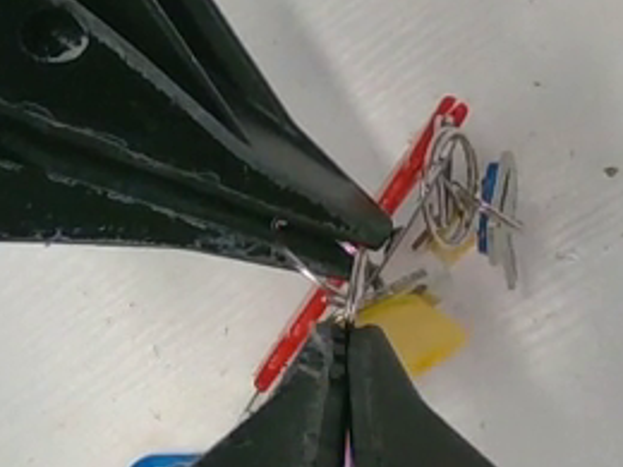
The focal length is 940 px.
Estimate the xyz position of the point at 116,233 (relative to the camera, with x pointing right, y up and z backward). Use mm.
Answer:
(-31, 0, -151)

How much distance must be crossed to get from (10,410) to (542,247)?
0.185 metres

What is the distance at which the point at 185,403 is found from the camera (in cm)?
30.3

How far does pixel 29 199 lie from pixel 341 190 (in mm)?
58

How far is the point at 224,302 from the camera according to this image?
0.996ft

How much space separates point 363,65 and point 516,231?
0.239ft

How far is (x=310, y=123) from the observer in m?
0.303

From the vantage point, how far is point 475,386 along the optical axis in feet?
0.911

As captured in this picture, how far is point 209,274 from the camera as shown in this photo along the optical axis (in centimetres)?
30.6

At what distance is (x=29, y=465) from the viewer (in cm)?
31.5

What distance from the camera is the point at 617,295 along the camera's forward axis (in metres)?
0.269

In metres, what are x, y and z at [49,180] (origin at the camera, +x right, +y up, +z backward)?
(-0.038, 0.008, -0.139)

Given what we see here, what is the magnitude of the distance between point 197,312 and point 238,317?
14 millimetres

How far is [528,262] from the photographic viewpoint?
0.278 metres

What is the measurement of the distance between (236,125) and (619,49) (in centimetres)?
16.1

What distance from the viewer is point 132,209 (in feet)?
0.491

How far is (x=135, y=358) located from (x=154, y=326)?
1.2cm

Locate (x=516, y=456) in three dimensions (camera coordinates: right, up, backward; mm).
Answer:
(60, -66, -272)
